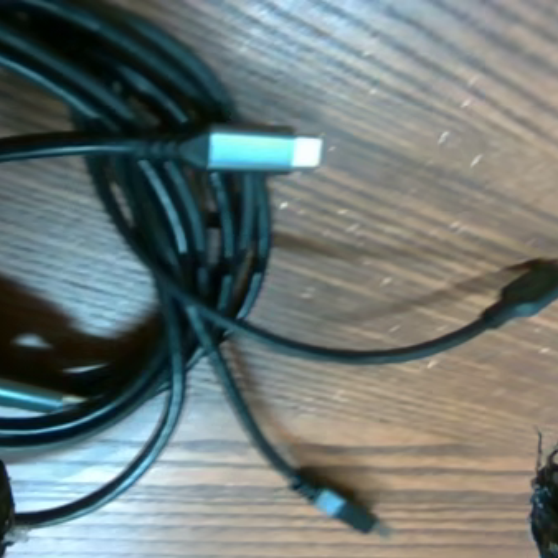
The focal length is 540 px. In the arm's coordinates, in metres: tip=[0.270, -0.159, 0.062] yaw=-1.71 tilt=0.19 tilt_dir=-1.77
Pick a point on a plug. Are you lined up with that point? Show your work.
Plug: at (547, 281)
Spot straight below the gripper: (229, 318)
Gap right in the image ≈ 0.103 m
Gap up in the image ≈ 0.001 m
Image right, in the arm's axes = (cos(yaw), sin(yaw)) = (cos(-1.71), sin(-1.71)) = (-0.139, -0.990)
Image up, in the arm's axes = (-sin(yaw), cos(yaw)) = (0.990, -0.139)
Move = gap right × image right + gap up × image up = 0.103 × (-0.139, -0.990) + 0.001 × (0.990, -0.139) = (-0.013, -0.102) m
Target = tip + move = (0.270, -0.159) + (-0.013, -0.102) = (0.257, -0.261) m
Length of the move = √((-0.013)² + (-0.102)²) = 0.103 m
Lined up (within 0.02 m)? 0.103 ≥ 0.02, so no
